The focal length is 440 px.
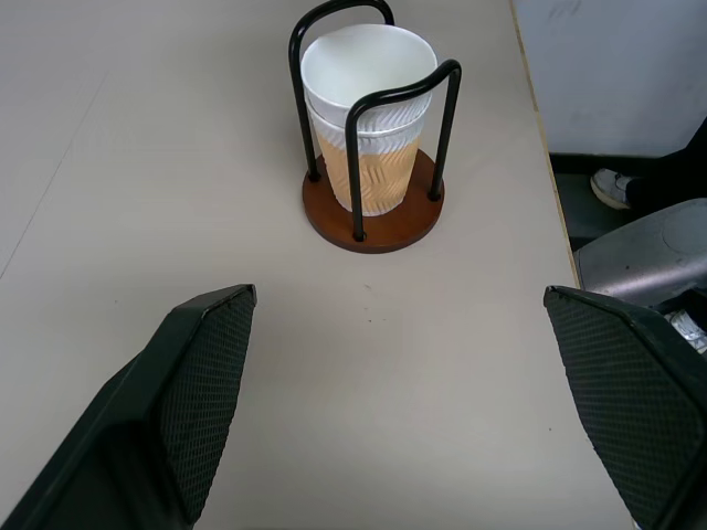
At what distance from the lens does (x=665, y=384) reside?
65mm

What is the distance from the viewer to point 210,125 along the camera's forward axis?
13.98 inches

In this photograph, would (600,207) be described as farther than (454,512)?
Yes

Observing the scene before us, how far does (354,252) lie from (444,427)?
4.87 inches

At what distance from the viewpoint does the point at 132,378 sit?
6.4 centimetres

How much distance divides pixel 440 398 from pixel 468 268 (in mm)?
87

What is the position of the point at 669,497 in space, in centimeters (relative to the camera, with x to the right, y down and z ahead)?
(4.8, 3.5, 6.5)

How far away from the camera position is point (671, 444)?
64 millimetres

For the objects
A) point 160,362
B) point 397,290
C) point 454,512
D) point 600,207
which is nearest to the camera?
point 160,362

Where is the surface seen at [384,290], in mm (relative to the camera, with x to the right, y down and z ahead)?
(19, 14, 280)

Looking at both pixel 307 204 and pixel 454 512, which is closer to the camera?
pixel 454 512

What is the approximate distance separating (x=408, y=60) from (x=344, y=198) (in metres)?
0.092

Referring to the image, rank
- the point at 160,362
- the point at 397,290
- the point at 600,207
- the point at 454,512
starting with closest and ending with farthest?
1. the point at 160,362
2. the point at 454,512
3. the point at 397,290
4. the point at 600,207

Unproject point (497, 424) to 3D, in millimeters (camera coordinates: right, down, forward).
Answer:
(79, 86, 238)

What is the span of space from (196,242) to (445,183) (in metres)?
0.184

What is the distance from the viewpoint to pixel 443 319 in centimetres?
26.9

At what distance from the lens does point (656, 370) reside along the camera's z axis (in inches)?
2.62

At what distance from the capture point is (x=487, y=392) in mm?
247

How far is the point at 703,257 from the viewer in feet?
1.326

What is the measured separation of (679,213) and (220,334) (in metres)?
0.480

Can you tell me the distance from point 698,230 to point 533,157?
206 mm

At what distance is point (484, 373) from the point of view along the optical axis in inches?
9.93

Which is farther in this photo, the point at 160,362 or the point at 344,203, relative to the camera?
the point at 344,203
